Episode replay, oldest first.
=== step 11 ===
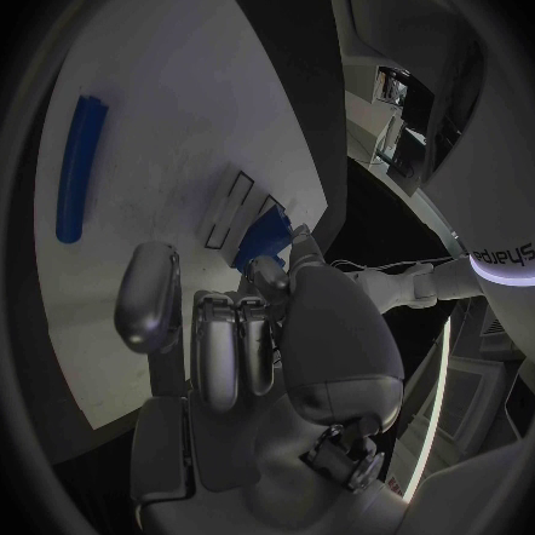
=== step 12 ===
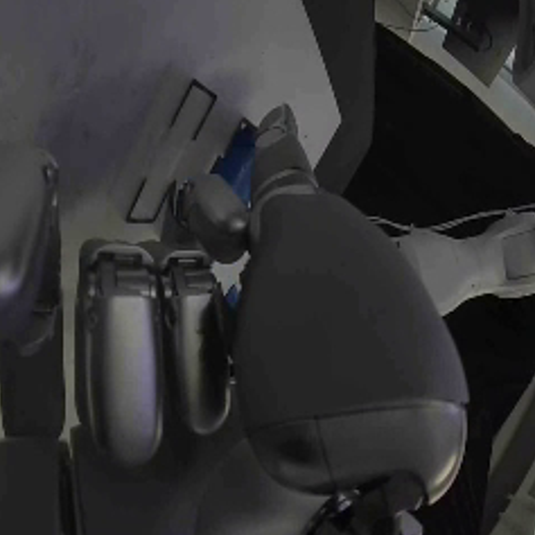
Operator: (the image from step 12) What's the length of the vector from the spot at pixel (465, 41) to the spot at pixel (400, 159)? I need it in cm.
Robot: 67.3
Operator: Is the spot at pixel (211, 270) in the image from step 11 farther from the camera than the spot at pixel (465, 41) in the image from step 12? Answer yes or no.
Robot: No.
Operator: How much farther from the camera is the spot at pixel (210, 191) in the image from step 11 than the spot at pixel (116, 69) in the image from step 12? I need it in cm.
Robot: 2.8
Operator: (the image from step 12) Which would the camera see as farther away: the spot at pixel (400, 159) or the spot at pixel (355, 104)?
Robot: spot at pixel (400, 159)
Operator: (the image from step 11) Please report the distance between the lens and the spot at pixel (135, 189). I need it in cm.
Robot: 7.0
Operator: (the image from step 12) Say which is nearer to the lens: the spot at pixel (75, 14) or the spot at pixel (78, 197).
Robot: spot at pixel (75, 14)
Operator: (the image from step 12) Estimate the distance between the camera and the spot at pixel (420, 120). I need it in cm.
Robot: 112.9
